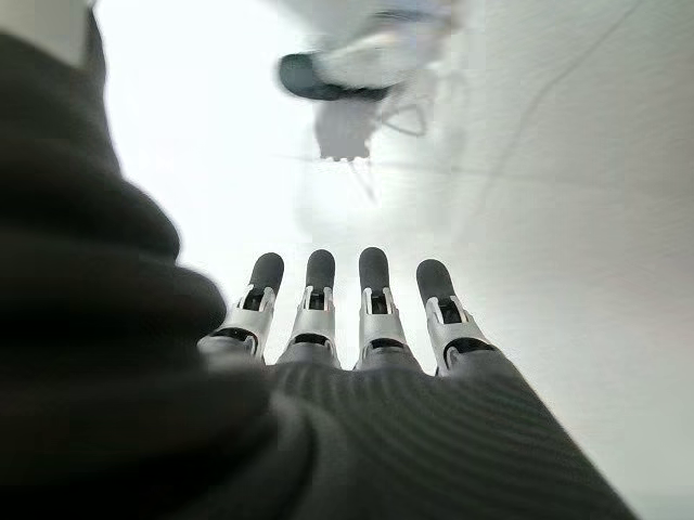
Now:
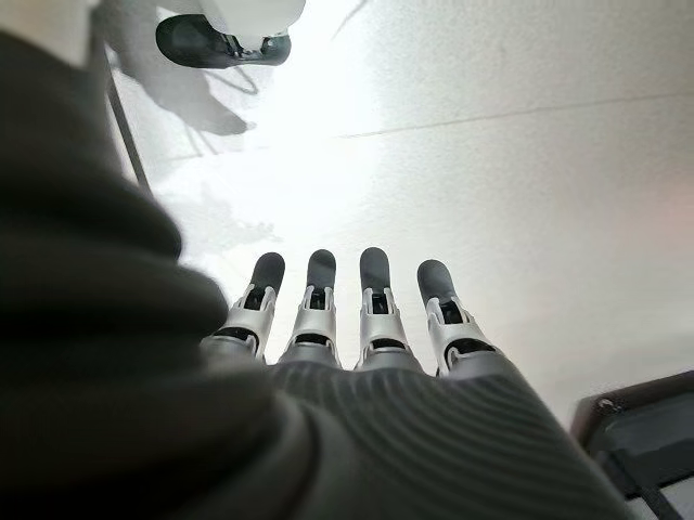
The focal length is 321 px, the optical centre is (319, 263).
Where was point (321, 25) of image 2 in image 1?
[233, 32]
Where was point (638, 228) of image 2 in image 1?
[599, 350]
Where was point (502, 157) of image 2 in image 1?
[418, 214]
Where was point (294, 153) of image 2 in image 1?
[190, 151]
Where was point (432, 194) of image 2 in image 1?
[332, 233]
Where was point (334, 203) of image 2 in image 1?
[225, 213]
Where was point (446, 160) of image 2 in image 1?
[351, 201]
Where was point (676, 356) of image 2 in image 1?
out of view
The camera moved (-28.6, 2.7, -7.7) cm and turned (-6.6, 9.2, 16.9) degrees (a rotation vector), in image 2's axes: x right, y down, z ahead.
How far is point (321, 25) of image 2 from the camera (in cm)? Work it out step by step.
Same point in image 1: (233, 32)
Lens distortion: small
Without the rotation = (233, 32) rotated by (6.6, -9.2, -16.9) degrees = (80, 0)
Shift in x = 80 - 321 = -241 px
Pixels from centre = 80 - 319 = -239 px
Depth = (focal length * move right - pixels from centre * move ahead) / shift = (321 * (-28.6) - (-239) * (-7.7)) / (-241) = (-9180.6 - 1840.3) / (-241) = -11020.9 / (-241) = 45.7 cm
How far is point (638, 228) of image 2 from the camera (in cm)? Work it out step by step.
Same point in image 1: (599, 350)
Lens distortion: small
Without the rotation = (599, 350) rotated by (6.6, -9.2, -16.9) degrees = (523, 237)
Shift in x = 523 - 638 = -115 px
Pixels from centre = 523 - 319 = 204 px
Depth = (focal length * move right - pixels from centre * move ahead) / shift = (321 * (-28.6) - 204 * (-7.7)) / (-115) = (-9180.6 - (-1570.8)) / (-115) = -7609.8 / (-115) = 66.2 cm
